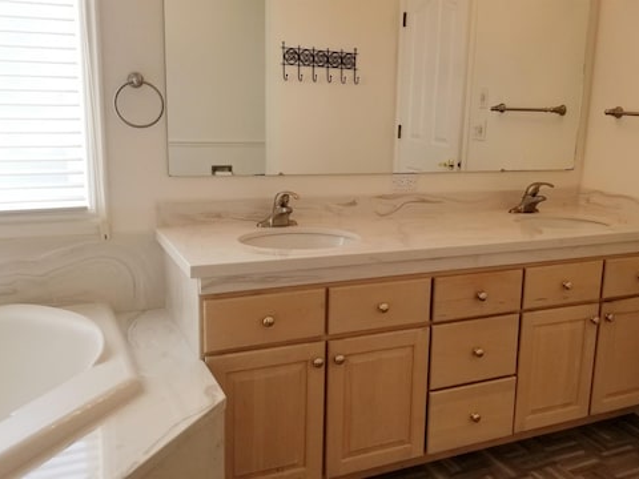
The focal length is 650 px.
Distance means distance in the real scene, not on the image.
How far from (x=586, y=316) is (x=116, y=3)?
195 centimetres

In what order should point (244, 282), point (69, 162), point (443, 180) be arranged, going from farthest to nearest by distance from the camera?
point (443, 180)
point (69, 162)
point (244, 282)

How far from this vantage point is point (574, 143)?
9.54ft

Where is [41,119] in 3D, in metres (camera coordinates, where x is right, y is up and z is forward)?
(-0.87, 0.38, 2.10)

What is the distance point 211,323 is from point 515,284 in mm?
1055

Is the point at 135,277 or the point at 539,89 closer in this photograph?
the point at 135,277

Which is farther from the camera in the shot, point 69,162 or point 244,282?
point 69,162

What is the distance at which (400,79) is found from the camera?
8.34ft

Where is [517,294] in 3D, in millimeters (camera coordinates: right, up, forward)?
(683, -191, 2216)

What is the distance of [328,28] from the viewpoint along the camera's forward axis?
240cm

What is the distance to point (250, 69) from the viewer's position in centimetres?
229

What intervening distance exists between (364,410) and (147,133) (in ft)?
3.81

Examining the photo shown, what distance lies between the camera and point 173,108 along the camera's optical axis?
2.22 metres

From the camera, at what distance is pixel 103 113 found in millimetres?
2137

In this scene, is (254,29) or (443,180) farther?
(443,180)

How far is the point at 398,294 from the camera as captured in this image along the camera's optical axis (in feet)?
6.63

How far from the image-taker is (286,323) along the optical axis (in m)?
1.89

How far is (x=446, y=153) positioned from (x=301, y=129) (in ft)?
2.16

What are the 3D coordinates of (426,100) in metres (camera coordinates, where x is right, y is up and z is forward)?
(0.43, 0.56, 2.61)

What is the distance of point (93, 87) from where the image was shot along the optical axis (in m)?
2.11

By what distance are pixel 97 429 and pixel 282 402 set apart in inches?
24.5

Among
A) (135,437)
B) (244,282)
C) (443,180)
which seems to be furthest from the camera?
(443,180)

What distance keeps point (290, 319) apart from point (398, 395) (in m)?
0.47
